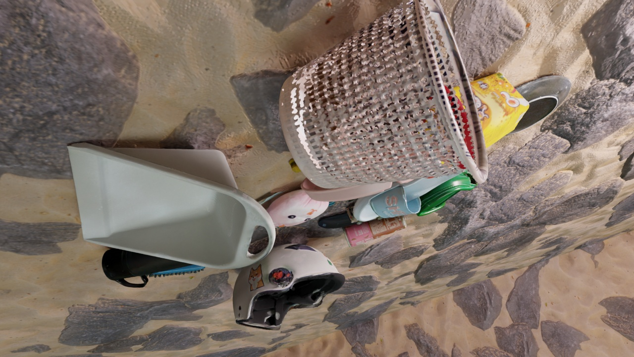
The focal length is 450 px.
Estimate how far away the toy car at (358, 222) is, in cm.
101.7
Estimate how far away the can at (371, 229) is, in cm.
109.8
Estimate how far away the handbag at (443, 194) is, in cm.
100.1
